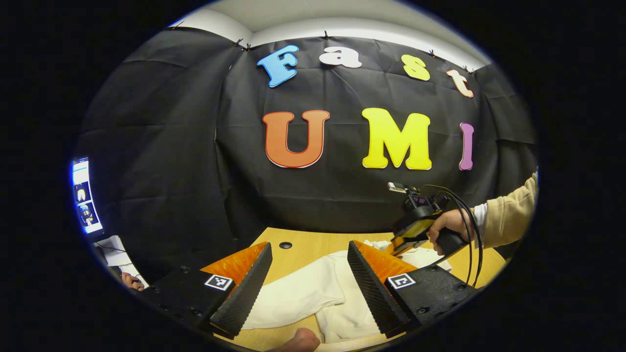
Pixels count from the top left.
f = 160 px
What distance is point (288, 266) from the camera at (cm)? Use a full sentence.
The depth of point (288, 266) is 44.1 centimetres.

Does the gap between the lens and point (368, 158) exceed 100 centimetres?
no

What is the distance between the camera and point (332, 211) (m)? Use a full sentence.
The camera is separated from point (332, 211) by 0.691 metres.

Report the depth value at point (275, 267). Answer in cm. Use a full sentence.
Point (275, 267) sits 43.2 centimetres from the camera.

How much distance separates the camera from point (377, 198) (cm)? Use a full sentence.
From the lens, point (377, 198) is about 64.3 centimetres away.

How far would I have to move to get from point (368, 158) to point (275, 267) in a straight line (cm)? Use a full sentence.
Between point (368, 158) and point (275, 267), the distance is 58.6 centimetres.

